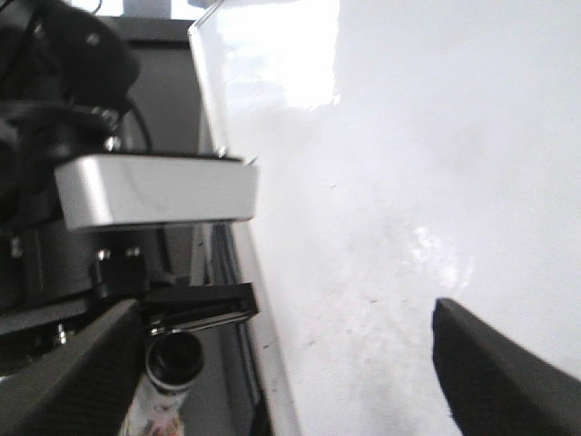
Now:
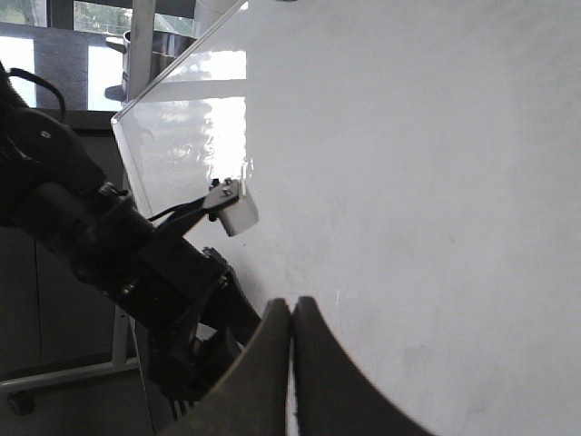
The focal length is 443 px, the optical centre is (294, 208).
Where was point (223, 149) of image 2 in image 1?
[313, 67]
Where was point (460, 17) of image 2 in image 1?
out of view
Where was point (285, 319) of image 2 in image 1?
on the gripper
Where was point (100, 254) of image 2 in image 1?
moved
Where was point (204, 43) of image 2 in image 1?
out of view
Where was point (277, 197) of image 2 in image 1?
[379, 129]
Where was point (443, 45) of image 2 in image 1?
out of view
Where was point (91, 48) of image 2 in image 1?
out of view
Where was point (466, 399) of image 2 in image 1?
out of view
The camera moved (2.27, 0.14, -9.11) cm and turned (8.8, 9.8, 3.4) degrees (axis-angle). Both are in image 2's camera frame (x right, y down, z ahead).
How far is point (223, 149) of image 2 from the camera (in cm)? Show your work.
Same point in image 1: (313, 67)
Lens distortion: small
With the camera's turn undone = (313, 67) rotated by (-8.8, -9.8, -3.4) degrees = (231, 140)
Shift in y = 140 − 149 = -9 px, too small to triangulate
Estimated depth ≈ 60.0 cm
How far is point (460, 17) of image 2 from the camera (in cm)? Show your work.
Same point in image 1: out of view, so can't triangulate
Estimated depth ≈ 46.6 cm
